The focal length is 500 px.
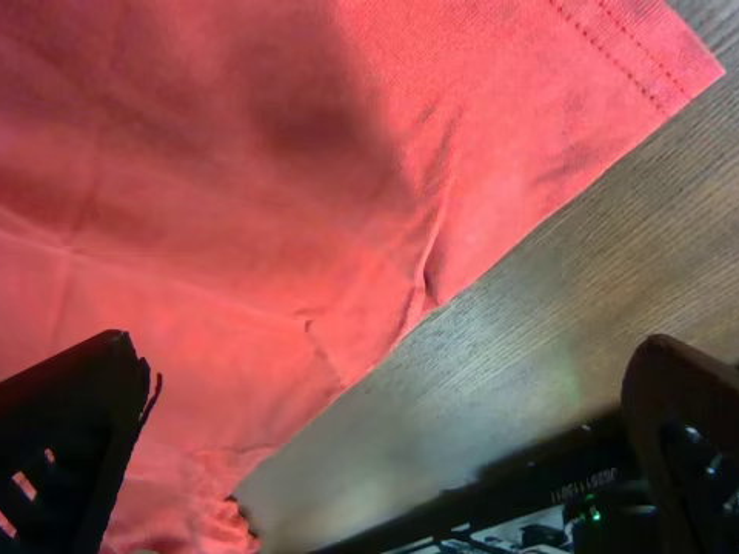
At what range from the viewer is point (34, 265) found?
0.697 feet

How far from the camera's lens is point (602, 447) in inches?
9.96

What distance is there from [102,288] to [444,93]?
16.8cm

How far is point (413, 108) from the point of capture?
0.14 meters

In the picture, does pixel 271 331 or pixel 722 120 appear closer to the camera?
pixel 722 120

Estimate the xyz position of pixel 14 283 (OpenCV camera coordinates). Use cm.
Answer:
(-15.7, 0.3, 22.4)

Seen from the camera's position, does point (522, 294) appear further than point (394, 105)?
Yes

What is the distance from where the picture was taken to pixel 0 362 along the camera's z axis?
27.3cm

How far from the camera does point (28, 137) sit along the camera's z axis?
6.55 inches

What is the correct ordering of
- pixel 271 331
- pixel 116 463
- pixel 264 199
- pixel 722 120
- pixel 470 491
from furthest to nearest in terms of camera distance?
pixel 470 491 > pixel 271 331 > pixel 264 199 > pixel 722 120 > pixel 116 463

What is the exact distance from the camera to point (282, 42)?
0.13m

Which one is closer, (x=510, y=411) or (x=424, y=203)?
(x=424, y=203)

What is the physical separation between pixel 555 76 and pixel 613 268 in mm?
78

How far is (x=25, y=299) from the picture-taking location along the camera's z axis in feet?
0.76

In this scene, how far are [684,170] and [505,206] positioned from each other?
53 millimetres

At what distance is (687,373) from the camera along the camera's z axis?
0.261 feet

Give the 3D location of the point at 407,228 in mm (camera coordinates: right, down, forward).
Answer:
(13, -17, 173)

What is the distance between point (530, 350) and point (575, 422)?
65 millimetres

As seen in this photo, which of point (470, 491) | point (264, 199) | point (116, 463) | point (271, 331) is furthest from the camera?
point (470, 491)

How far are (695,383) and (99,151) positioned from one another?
0.581 ft

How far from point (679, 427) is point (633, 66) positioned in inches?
3.52

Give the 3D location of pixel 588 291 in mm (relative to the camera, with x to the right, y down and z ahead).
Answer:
(83, 5, 185)

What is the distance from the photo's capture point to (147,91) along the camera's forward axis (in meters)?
0.15
